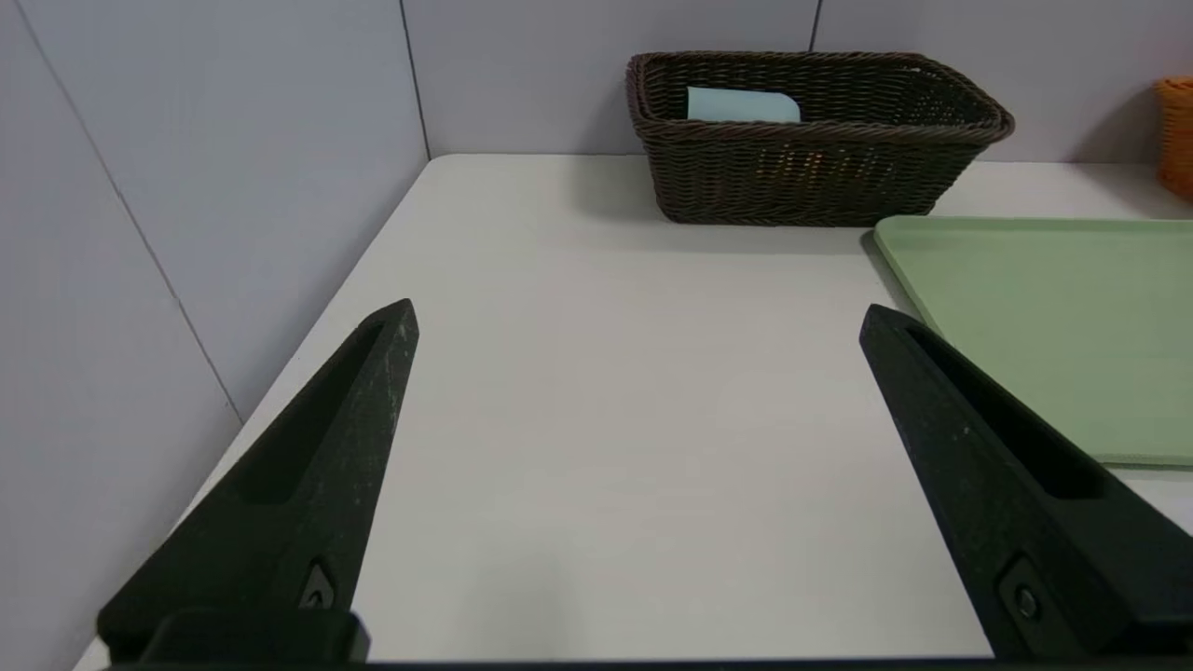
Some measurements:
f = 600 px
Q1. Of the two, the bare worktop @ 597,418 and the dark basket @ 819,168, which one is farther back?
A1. the dark basket

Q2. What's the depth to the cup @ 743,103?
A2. 55.4 cm

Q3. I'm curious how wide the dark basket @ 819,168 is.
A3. 26.7 cm

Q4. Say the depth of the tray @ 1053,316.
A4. 41.7 cm

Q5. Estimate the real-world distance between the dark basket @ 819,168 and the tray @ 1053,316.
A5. 19.7 cm

